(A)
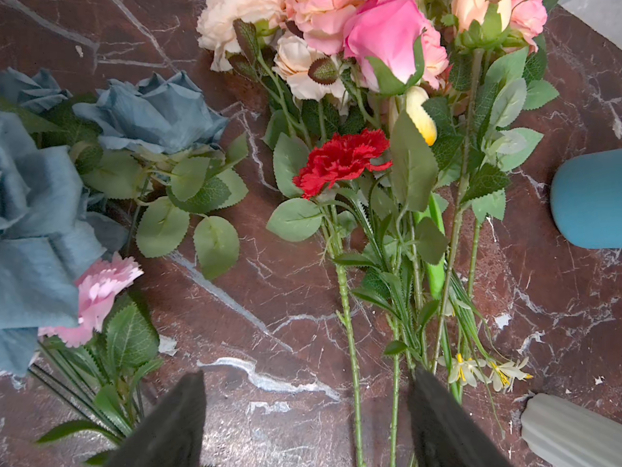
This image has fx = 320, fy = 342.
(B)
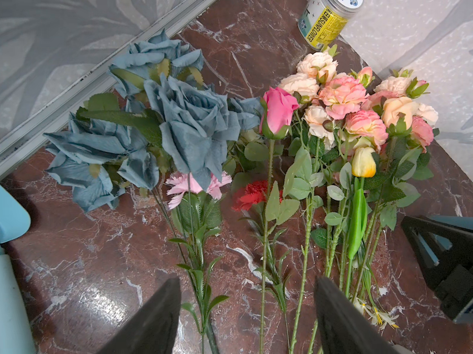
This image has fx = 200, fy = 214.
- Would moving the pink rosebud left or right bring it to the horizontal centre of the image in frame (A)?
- right
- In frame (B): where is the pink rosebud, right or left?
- right
